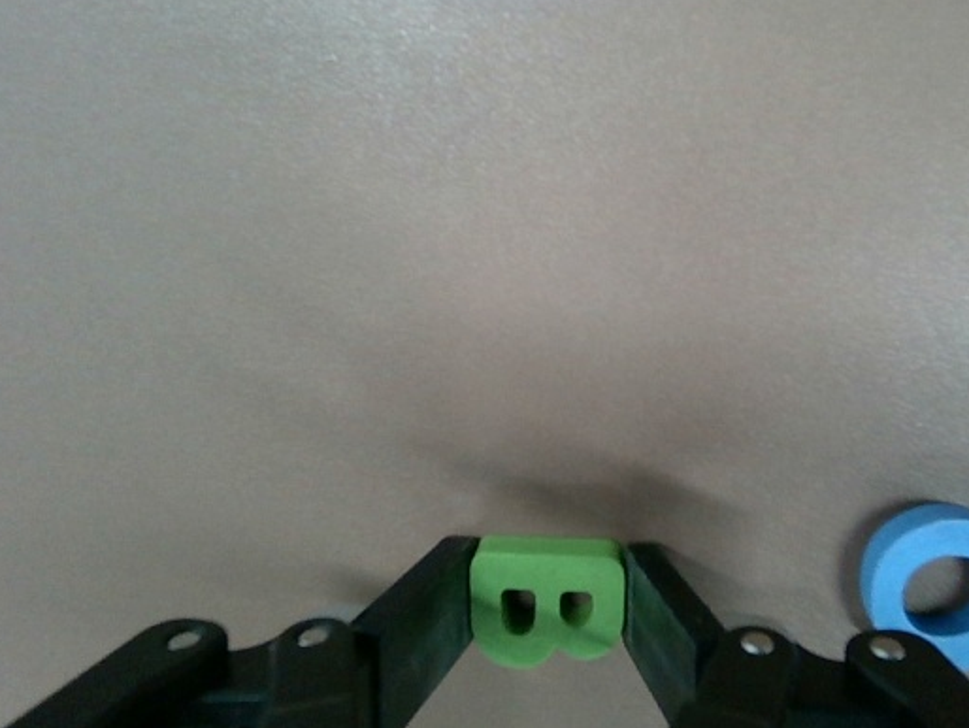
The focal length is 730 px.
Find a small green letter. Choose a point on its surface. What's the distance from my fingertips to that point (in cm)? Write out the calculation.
Where the fingertips would meet: at (550, 593), depth ≈ 16.4 cm
Small green letter: at (545, 593), depth ≈ 14.4 cm
Ahead = object depth - fingertip depth = 14.4 - 16.4 = -2.0 cm
Right of the fingertips ≈ 0.0 cm
Down from the fingertips ≈ -0.8 cm
Distance = √(ahead² + right² + down²) = √((-2.0)² + 0.0² + (-0.8)²) = 2.2 cm
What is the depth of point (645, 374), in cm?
14.7
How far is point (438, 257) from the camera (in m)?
0.145
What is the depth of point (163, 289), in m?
0.147
